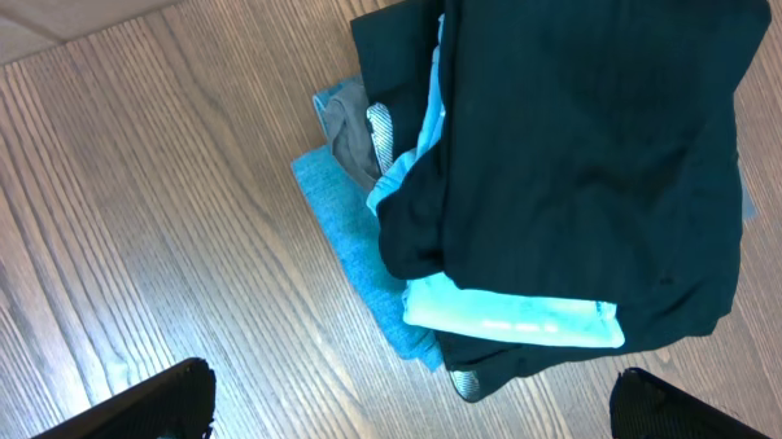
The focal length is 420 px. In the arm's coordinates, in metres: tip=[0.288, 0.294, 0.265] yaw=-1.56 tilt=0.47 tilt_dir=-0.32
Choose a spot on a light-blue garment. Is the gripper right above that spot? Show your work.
Light-blue garment: pixel (476, 312)
Where the gripper would land: (366, 273)
Gap right in the picture ≈ 0.069 m
Gap up in the picture ≈ -0.021 m
Picture right, in the arm's axes = (cos(yaw), sin(yaw)) = (cos(-1.56), sin(-1.56)) = (0.011, -1.000)
Picture up, in the arm's axes = (-sin(yaw), cos(yaw)) = (1.000, 0.011)
Move = gap right * picture right + gap up * picture up = 0.069 * (0.011, -1.000) + (-0.021) * (1.000, 0.011) = (-0.020, -0.069) m
New position = tip + move = (0.288, 0.294) + (-0.020, -0.069) = (0.268, 0.225) m
Distance to move = sqrt((-0.020)^2 + (-0.069)^2) = 0.072 m
Lined up (within 0.02 m)? 0.072 >= 0.02, so no
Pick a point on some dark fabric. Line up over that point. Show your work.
Dark fabric: pixel (396, 31)
Where the gripper would land: (366, 273)
Gap right in the picture ≈ 0.017 m
Gap up in the picture ≈ 0.167 m
Picture right, in the arm's axes = (cos(yaw), sin(yaw)) = (cos(-1.56), sin(-1.56)) = (0.011, -1.000)
Picture up, in the arm's axes = (-sin(yaw), cos(yaw)) = (1.000, 0.011)
Move = gap right * picture right + gap up * picture up = 0.017 * (0.011, -1.000) + 0.167 * (1.000, 0.011) = (0.167, -0.015) m
New position = tip + move = (0.288, 0.294) + (0.167, -0.015) = (0.455, 0.279) m
Distance to move = sqrt(0.167^2 + (-0.015)^2) = 0.168 m
Lined up already (within 0.02 m)? 0.168 >= 0.02, so no
